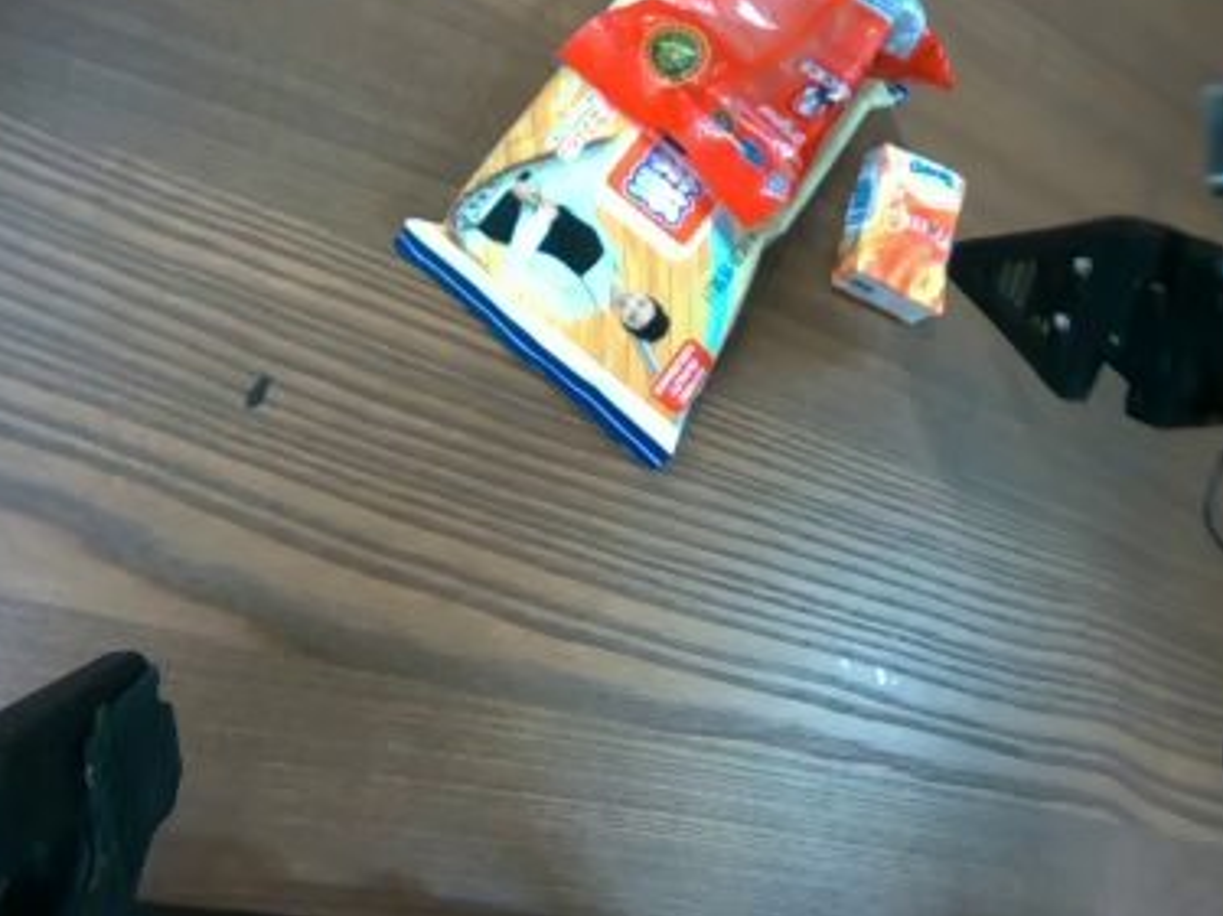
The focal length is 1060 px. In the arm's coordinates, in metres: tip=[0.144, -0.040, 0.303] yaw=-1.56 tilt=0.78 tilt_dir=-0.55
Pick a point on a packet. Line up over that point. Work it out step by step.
Packet: at (735, 60)
Spot straight below the gripper: (274, 569)
Offset right in the image ≈ 0.154 m
Offset up in the image ≈ 0.206 m
Image right, in the arm's axes = (cos(yaw), sin(yaw)) = (cos(-1.56), sin(-1.56)) = (0.011, -1.000)
Image up, in the arm's axes = (-sin(yaw), cos(yaw)) = (1.000, 0.011)
Move = offset right * image right + offset up * image up = 0.154 * (0.011, -1.000) + 0.206 * (1.000, 0.011) = (0.208, -0.152) m
Target = tip + move = (0.144, -0.040) + (0.208, -0.152) = (0.352, -0.192) m
Length of the move = sqrt(0.208^2 + (-0.152)^2) = 0.258 m
Lined up before the move (within 0.02 m)? 0.258 >= 0.02, so no
